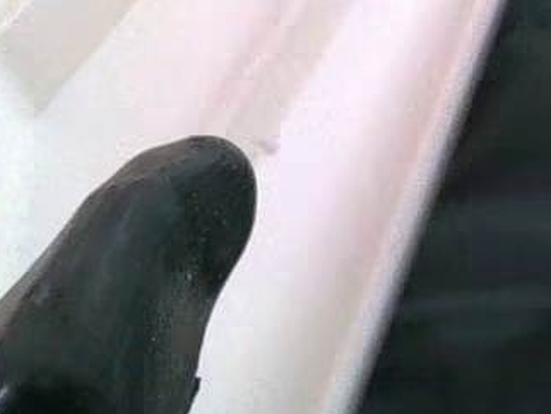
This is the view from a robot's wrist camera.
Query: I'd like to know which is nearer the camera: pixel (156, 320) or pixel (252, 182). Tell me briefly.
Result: Should be pixel (156, 320).
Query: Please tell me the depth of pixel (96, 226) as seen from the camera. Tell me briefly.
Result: I'd estimate 2.9 in.
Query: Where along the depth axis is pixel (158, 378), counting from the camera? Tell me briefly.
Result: Looks like 2.9 in.
